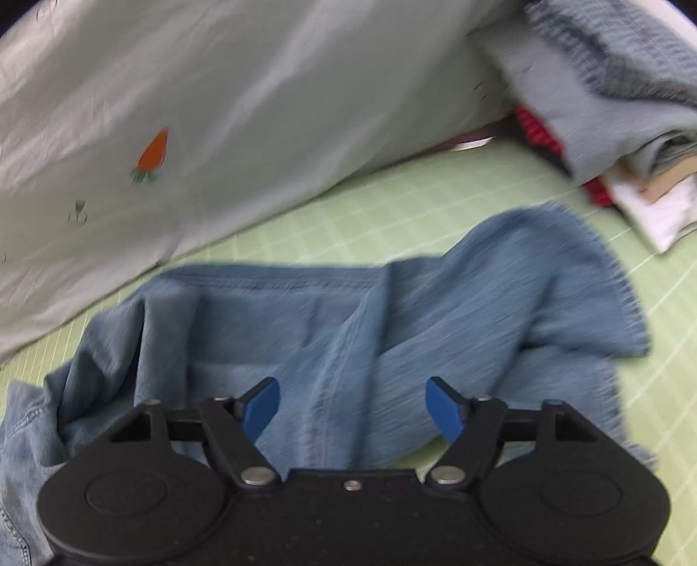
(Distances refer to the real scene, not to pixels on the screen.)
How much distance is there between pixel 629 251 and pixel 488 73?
29.5cm

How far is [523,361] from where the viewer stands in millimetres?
201

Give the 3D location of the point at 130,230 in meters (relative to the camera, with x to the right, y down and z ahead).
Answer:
(-0.288, -0.085, 0.328)

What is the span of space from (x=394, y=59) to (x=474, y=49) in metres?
0.127

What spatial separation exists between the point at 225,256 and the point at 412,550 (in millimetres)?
377

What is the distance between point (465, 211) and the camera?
344 millimetres

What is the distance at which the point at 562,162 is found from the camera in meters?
0.358

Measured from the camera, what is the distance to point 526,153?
0.421 m

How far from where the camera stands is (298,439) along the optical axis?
0.597ft

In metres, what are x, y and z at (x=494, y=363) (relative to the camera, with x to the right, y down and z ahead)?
(0.088, 0.042, 0.191)

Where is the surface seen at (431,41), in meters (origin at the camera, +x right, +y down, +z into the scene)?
(0.081, -0.282, 0.263)

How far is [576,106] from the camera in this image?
23.8 cm

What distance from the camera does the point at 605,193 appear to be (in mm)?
293

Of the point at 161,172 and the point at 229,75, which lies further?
the point at 161,172

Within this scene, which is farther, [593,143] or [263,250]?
[263,250]

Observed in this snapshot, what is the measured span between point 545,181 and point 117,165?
0.526m

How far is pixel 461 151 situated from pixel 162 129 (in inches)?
16.08

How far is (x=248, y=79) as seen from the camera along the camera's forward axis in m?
0.243

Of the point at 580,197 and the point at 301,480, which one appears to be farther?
the point at 580,197

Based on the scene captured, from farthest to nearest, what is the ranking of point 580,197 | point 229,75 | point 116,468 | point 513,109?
1. point 513,109
2. point 580,197
3. point 229,75
4. point 116,468

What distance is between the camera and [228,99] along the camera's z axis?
0.829ft

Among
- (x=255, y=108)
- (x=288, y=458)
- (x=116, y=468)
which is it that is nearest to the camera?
(x=116, y=468)

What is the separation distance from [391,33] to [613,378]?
37.1cm
